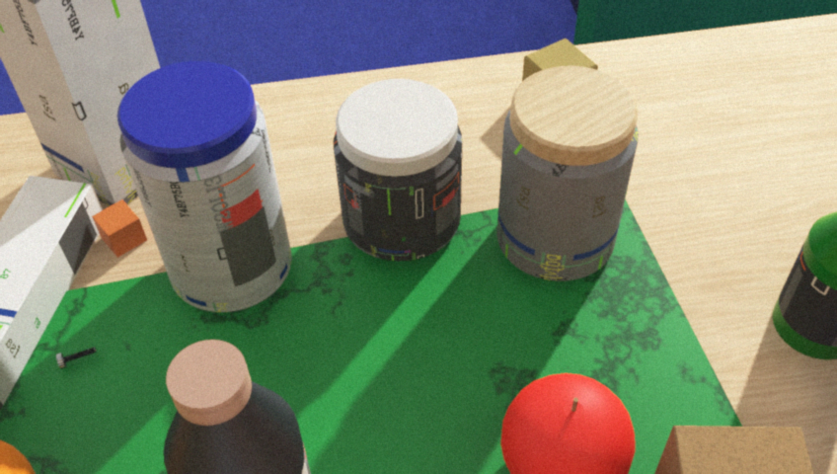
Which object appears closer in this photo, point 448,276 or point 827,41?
point 448,276

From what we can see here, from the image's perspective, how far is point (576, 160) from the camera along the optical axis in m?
0.51

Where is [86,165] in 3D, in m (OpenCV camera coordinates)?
(-0.225, -0.048, 0.628)

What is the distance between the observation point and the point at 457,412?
1.775 ft

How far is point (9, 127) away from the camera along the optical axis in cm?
70.9

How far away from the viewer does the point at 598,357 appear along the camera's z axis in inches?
22.16

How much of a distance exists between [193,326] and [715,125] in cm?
40.5

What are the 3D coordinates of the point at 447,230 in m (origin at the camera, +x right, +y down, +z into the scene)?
(0.019, -0.004, 0.605)

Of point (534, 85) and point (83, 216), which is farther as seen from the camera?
point (83, 216)

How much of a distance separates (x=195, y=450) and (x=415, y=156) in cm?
23.8

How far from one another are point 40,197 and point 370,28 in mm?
1760

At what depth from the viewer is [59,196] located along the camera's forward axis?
0.61 metres

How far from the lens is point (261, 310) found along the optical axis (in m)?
0.59

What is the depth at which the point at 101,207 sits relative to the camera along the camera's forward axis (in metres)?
0.64

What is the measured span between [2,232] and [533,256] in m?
0.34

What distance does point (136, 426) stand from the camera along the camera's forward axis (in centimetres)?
54.0

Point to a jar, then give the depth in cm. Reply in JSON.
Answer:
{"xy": [566, 171], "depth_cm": 52.1}
